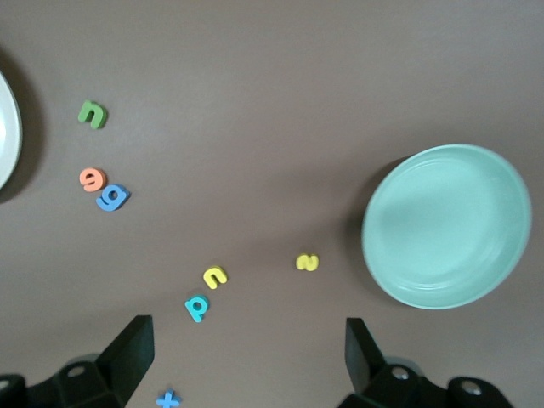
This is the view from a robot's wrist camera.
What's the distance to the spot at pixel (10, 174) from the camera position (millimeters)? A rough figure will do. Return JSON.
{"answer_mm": 346}

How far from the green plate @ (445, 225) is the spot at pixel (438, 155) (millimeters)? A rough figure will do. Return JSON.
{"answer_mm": 87}

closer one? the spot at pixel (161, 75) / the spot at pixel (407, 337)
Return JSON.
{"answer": "spot at pixel (161, 75)"}

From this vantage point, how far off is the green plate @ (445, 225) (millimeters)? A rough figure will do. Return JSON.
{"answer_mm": 397}

